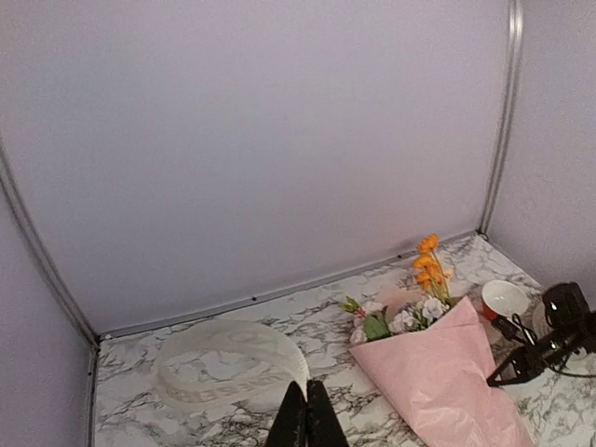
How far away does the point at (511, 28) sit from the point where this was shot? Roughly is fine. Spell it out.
sixty centimetres
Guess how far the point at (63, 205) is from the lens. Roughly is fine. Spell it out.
forty-nine centimetres
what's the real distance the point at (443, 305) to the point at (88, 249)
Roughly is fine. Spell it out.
seventy-three centimetres
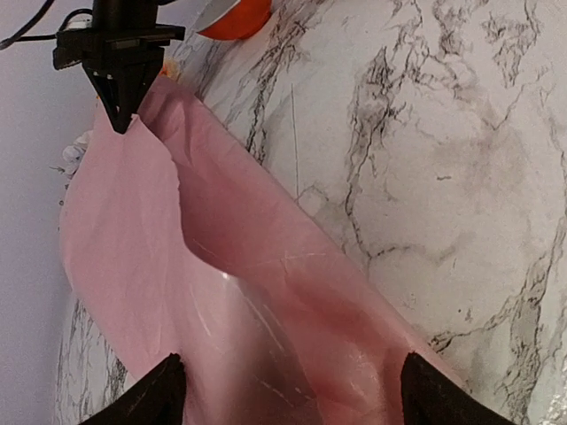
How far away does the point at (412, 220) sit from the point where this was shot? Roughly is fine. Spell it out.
fifteen centimetres
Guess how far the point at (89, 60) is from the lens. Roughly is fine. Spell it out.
sixteen centimetres
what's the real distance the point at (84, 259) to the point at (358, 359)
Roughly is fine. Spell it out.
twenty-five centimetres
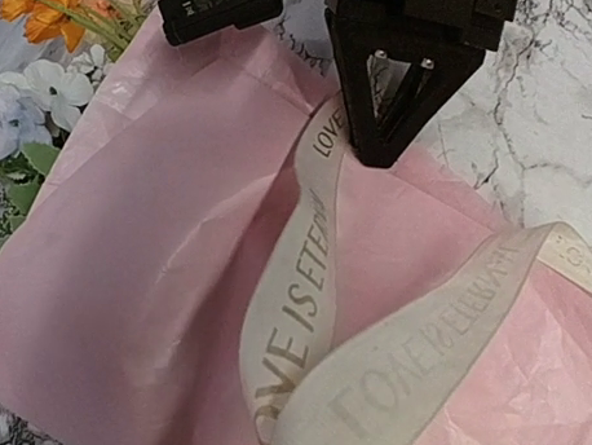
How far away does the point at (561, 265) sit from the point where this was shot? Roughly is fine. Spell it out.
seventeen centimetres
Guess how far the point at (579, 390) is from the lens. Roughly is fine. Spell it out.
fifteen centimetres
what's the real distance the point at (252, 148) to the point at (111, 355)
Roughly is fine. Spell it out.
twelve centimetres
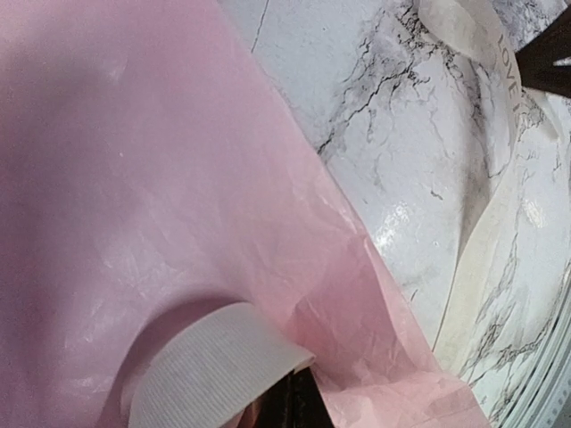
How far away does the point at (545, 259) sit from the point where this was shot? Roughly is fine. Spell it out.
fifteen centimetres
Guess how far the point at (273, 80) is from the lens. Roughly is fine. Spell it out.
eleven centimetres
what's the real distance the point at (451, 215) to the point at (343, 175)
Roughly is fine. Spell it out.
six centimetres
